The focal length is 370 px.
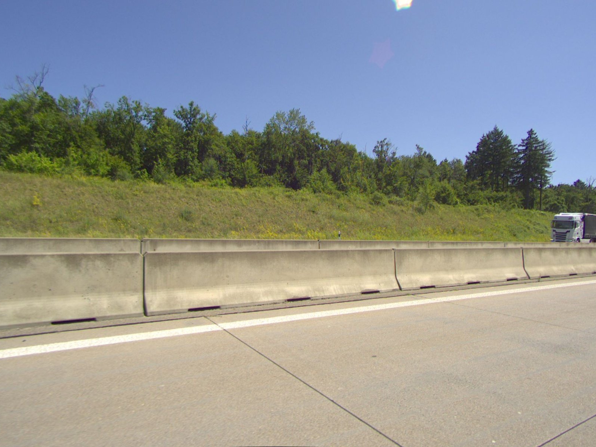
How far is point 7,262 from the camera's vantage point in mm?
4969

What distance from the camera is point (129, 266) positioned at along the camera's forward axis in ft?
19.3

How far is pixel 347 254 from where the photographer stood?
27.9 ft

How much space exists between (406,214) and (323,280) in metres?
45.6

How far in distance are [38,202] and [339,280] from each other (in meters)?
28.1

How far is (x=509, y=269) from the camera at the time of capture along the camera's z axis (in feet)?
39.9

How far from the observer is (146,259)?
598 cm

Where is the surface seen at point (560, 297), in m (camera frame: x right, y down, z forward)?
(5.74, 1.56, 8.36)

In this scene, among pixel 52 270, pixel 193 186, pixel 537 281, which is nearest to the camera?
pixel 52 270

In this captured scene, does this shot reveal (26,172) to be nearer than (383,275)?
No

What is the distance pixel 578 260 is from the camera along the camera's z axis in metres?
14.9

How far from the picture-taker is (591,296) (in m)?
8.69

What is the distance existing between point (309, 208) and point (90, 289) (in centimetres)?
3722

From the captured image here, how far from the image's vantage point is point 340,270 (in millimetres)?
8382

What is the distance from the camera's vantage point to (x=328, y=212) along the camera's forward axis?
43.2 m

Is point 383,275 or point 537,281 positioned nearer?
point 383,275

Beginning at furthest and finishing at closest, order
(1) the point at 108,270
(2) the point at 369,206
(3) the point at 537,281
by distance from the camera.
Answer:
(2) the point at 369,206
(3) the point at 537,281
(1) the point at 108,270

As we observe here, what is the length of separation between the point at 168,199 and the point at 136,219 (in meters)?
4.97

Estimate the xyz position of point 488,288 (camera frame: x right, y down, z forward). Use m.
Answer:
(4.73, 1.55, 9.39)

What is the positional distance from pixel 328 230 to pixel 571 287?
93.1 ft

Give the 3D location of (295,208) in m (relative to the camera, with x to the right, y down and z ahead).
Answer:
(-0.34, -1.64, 41.37)

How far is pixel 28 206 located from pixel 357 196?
3760cm
